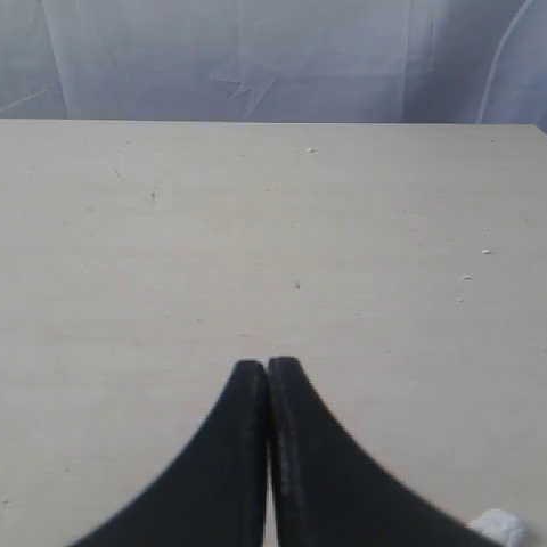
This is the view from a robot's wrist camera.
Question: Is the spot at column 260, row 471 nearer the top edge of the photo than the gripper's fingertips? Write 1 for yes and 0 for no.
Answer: 0

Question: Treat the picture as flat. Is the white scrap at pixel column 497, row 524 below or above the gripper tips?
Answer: below

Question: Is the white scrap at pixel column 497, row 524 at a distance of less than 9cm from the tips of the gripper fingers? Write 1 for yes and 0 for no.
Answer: 0

